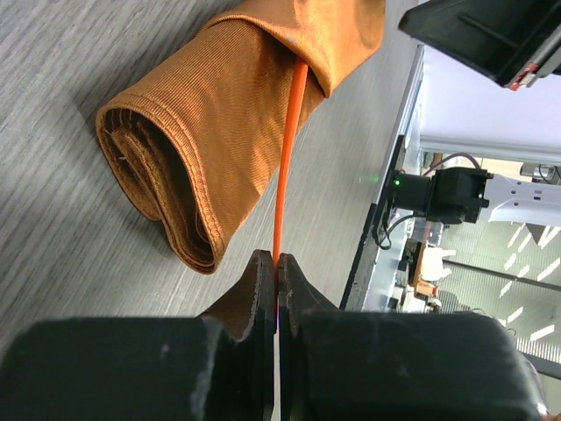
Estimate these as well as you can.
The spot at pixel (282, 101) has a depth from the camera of 17.2 centimeters.
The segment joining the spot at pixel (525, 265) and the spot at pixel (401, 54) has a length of 375.3 centimeters.
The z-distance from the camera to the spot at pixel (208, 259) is 14.0 centimeters.
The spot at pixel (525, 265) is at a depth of 340.2 centimeters.
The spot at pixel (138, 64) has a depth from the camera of 11.7 centimeters.
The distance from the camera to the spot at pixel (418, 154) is 89.5 centimeters.
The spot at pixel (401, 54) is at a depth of 50.7 centimeters.
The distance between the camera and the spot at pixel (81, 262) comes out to 11.3 centimeters.
